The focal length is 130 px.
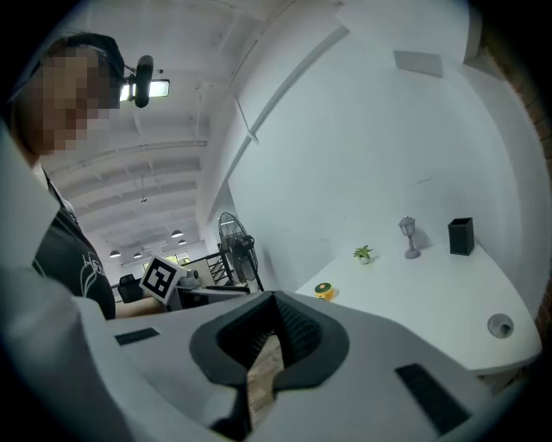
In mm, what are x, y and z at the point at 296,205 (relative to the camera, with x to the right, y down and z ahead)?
(165, -138, 1013)

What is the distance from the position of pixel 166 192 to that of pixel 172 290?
14.948 ft

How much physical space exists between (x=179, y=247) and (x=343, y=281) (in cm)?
546.8

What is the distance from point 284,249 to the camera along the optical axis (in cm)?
125.0

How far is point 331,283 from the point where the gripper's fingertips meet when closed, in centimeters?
55.6

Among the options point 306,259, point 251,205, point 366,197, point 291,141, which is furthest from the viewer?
point 251,205

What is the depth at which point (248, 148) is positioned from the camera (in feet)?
4.424

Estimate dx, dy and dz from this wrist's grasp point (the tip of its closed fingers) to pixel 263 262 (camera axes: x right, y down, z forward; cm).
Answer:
(-15.0, 45.6, 155.2)

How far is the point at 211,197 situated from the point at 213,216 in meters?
1.041

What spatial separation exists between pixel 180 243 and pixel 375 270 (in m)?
5.431

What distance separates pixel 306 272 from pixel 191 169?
3.707 m

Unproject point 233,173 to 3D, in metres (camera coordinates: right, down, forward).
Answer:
(-0.621, -0.726, 1.793)

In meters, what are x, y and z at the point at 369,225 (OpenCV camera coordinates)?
(0.516, 0.014, 0.621)

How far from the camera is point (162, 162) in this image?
2427mm

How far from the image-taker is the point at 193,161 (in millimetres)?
3035

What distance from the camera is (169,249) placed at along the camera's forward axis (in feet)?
13.312

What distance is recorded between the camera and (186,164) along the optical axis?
2925 mm

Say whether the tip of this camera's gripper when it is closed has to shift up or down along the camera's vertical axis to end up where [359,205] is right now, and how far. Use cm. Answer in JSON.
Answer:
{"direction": "up", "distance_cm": 15.5}

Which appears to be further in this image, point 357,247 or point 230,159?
point 230,159

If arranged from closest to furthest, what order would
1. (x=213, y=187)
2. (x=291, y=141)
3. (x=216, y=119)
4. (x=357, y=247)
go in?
(x=357, y=247) < (x=291, y=141) < (x=216, y=119) < (x=213, y=187)

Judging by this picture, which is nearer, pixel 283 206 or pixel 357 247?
pixel 357 247

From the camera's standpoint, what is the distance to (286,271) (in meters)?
1.299

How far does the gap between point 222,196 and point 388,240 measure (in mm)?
2675

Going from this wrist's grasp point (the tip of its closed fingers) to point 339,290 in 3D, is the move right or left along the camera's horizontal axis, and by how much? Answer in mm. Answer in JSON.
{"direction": "right", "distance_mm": 267}

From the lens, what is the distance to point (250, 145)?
4.293 ft

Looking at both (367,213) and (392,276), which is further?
(367,213)

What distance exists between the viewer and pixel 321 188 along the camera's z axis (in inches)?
31.89
